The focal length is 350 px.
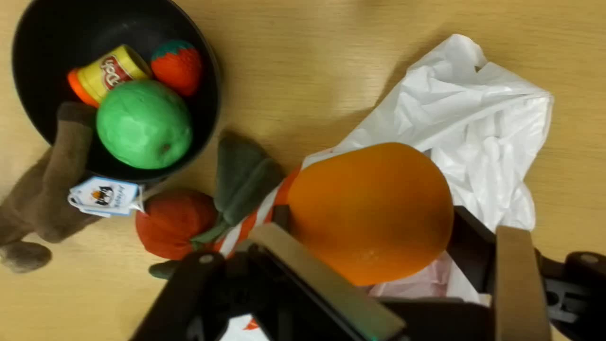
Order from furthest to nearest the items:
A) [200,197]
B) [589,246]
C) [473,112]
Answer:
[589,246], [200,197], [473,112]

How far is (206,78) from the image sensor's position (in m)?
0.34

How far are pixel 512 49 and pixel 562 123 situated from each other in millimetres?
101

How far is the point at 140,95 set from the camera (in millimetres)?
293

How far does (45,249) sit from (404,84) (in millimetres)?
406

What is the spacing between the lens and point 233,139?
368mm

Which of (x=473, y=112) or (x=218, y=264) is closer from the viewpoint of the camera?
(x=218, y=264)

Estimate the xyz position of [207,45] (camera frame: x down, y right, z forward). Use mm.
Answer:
(-102, -78, 279)

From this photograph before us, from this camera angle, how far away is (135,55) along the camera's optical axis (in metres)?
0.32

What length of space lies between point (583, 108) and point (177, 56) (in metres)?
0.41

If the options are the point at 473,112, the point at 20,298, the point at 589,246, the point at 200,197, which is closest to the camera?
the point at 473,112

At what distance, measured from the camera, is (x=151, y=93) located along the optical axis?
0.976 feet

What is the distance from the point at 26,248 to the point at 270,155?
26.9 centimetres

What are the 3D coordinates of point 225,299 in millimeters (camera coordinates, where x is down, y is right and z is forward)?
(40, -25, 109)

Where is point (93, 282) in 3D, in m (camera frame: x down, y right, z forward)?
(0.146, -0.277, 0.458)

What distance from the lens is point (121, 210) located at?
0.34 m

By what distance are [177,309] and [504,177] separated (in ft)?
1.06

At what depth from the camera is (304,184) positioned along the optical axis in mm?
155

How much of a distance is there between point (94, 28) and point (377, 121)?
0.906 feet

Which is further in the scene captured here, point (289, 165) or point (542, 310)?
point (289, 165)

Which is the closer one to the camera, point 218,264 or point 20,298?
point 218,264

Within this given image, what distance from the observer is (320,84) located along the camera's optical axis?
354 mm

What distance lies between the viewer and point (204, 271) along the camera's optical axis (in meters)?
0.10
